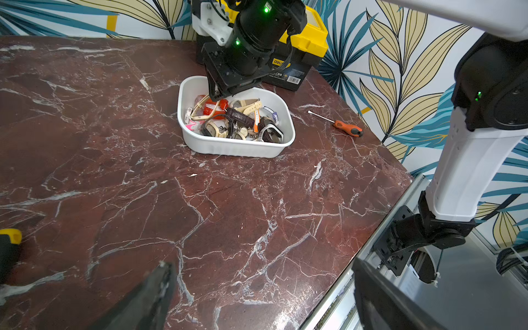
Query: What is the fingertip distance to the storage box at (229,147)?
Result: Approximately 29.6 cm.
